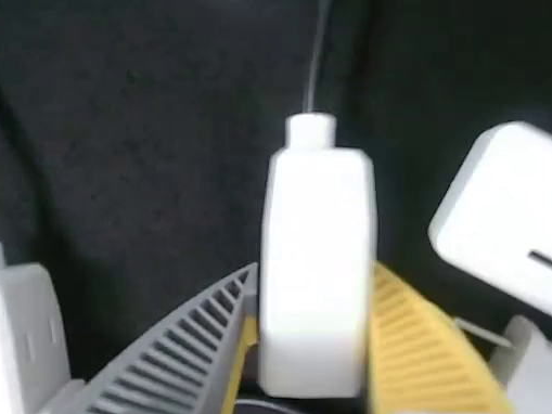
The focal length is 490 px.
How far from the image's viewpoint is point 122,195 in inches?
4.78

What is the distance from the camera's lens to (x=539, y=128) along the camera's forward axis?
101 mm

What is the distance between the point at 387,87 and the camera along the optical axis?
0.11 meters

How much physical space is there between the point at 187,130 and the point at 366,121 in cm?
4.1

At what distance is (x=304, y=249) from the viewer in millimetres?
104

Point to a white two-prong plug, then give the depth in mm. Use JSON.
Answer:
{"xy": [316, 257], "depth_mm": 104}

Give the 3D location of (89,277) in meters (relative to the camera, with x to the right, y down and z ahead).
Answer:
(-0.047, 0.018, 0.126)

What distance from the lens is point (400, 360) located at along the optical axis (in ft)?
0.31

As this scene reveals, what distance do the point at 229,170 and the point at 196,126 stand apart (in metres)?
0.01

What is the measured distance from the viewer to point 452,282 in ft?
0.36

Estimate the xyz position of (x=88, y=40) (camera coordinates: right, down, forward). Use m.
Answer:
(-0.044, -0.039, 0.118)

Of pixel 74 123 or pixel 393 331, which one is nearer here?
pixel 393 331

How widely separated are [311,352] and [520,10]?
83 mm

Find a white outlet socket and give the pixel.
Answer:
(543,230)

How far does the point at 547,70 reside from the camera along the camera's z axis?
0.10m

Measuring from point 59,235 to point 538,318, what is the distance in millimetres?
115

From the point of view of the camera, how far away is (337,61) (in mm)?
107
